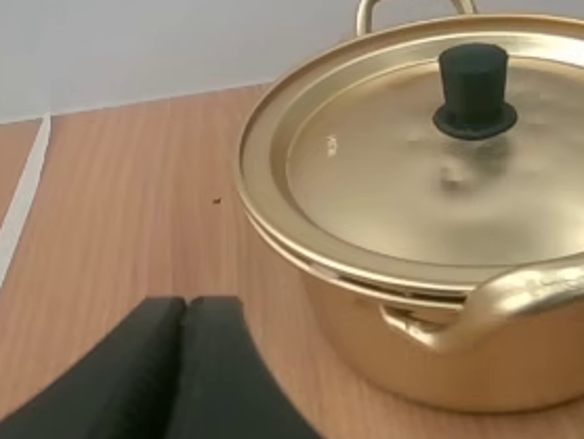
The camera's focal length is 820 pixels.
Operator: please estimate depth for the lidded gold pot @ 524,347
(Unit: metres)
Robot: 0.244 m
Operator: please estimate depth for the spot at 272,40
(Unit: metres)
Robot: 0.485 m
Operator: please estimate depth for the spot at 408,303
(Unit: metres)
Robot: 0.229 m
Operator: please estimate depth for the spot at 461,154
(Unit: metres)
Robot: 0.269 m
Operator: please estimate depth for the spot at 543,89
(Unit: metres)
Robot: 0.297 m
